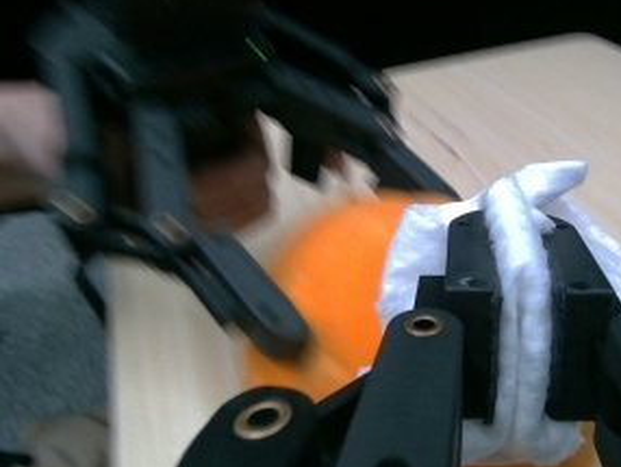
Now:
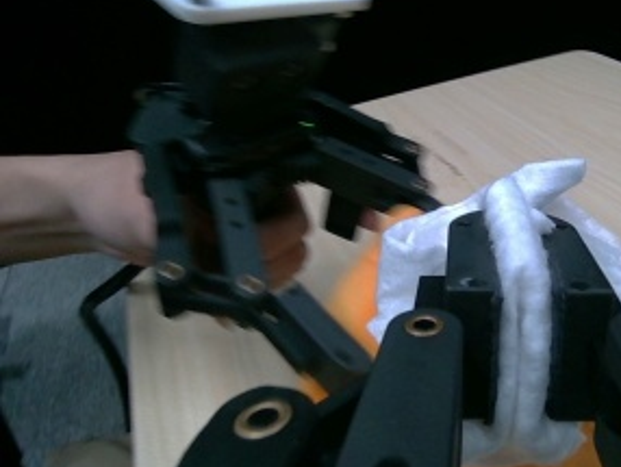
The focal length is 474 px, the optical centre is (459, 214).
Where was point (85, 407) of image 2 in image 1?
[64, 377]
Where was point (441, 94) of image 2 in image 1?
[442, 75]
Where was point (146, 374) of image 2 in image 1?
[131, 351]
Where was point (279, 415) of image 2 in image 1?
on the gripper
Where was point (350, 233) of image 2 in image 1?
moved
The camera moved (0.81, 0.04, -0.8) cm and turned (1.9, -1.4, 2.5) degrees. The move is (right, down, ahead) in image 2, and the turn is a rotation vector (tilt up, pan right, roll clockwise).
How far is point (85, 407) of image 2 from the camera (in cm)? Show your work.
Match in image 1: (64, 377)
Lens distortion: small
Without the rotation = (64, 377) rotated by (-1.9, 1.4, -2.5) degrees = (86, 408)
Shift in x = 86 - 85 = 1 px, too small to triangulate
Depth ≈ 99.7 cm
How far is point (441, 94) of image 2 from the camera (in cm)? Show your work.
Match in image 1: (442, 75)
Lens distortion: small
Without the rotation = (442, 75) rotated by (-1.9, 1.4, -2.5) degrees = (448, 93)
Shift in x = 448 - 441 = 7 px, too small to triangulate
Depth ≈ 57.0 cm
